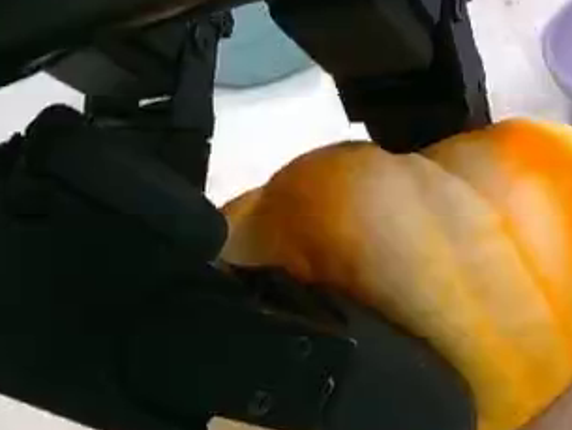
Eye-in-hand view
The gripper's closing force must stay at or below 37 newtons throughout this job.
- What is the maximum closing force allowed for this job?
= 37 newtons
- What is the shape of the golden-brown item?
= It is rounded and bulging, with ridges or folds across its surface.
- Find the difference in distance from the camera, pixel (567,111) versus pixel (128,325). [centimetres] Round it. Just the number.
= 17
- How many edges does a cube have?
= A cube has twelve edges.
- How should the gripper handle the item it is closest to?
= It should grip gently, since the item looks soft and could be squashed.
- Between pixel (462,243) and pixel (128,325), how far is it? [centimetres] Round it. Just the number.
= 5
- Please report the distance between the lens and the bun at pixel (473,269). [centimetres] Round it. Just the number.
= 12
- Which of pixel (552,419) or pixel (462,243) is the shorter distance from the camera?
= pixel (462,243)
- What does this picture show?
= A close-up of a black robotic gripper around a golden-brown item that looks like bread, on a pale surface with parts of a teal and a purple object behind.
